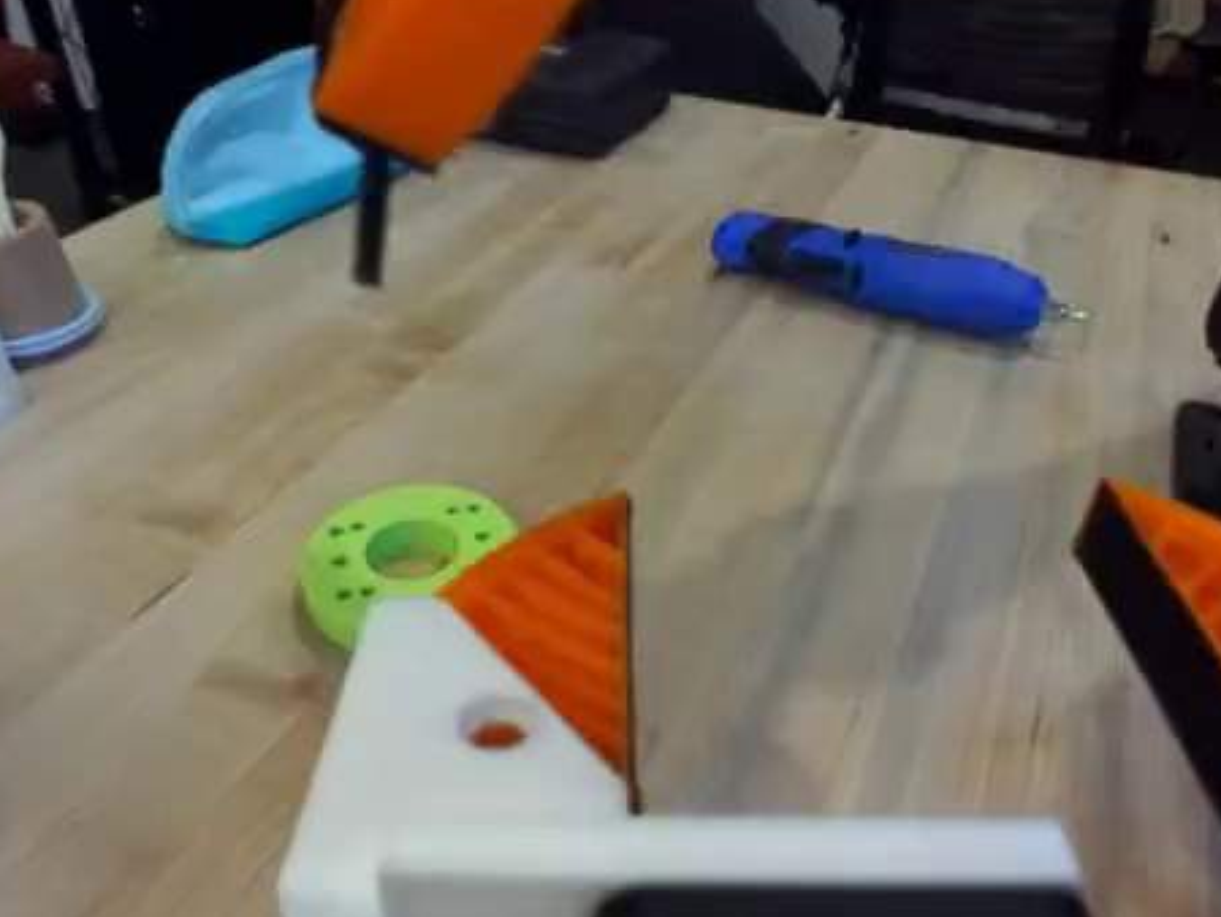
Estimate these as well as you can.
I'm curious how wide the blue screwdriver at pixel (961, 291) is. In cm, please. Just the number.
=> 4.2
What's your best estimate of how long the blue screwdriver at pixel (961, 291) is (cm)? Just the number.
=> 23.0
Need depth of the blue pouch at pixel (261, 169) from the camera. In cm, please. Just the number.
=> 66.6
